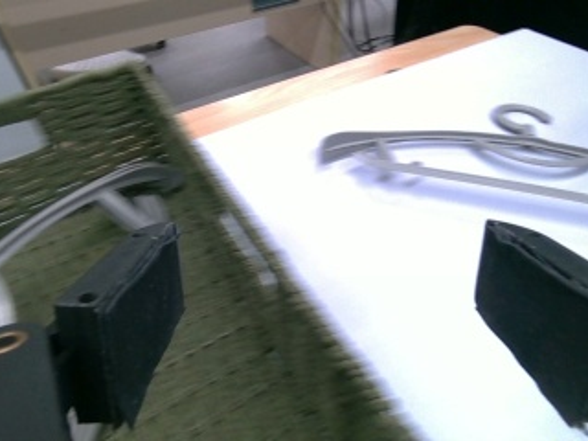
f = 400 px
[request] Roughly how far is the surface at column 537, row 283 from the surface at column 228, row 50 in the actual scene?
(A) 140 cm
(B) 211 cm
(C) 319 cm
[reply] (B) 211 cm
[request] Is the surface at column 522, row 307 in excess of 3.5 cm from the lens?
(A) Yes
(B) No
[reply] (A) Yes
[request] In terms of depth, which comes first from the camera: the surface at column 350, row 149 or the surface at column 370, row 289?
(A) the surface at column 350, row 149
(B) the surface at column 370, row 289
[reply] (B) the surface at column 370, row 289
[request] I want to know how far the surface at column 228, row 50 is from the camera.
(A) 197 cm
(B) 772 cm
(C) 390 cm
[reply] (A) 197 cm
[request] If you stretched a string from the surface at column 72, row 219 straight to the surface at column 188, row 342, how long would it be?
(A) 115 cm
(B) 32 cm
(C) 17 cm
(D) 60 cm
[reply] (C) 17 cm
